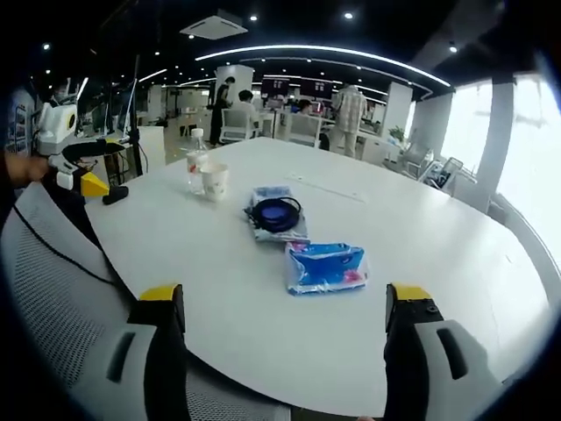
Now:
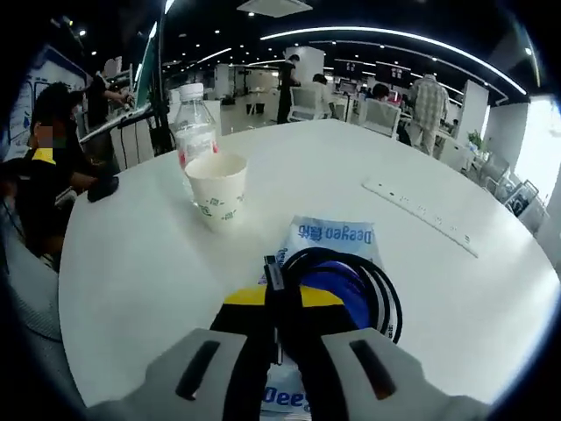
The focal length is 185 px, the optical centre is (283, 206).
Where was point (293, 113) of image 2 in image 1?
[224, 133]
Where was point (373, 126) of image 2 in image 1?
[298, 137]
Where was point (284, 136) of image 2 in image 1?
[231, 154]
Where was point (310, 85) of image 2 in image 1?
[241, 105]
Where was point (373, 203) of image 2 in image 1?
[291, 183]
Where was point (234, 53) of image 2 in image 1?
[168, 74]
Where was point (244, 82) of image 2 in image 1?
[176, 103]
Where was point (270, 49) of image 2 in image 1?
[202, 69]
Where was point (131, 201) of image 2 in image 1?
[148, 198]
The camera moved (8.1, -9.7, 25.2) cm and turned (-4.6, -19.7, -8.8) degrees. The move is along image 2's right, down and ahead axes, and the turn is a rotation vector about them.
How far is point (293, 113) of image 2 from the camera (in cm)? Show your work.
Same point in image 1: (224, 133)
Lens distortion: too large to triangulate
Estimated depth ≈ 250.5 cm
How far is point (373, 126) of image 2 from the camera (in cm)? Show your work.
Same point in image 1: (298, 137)
Lens distortion: too large to triangulate
Estimated depth ≈ 195.0 cm
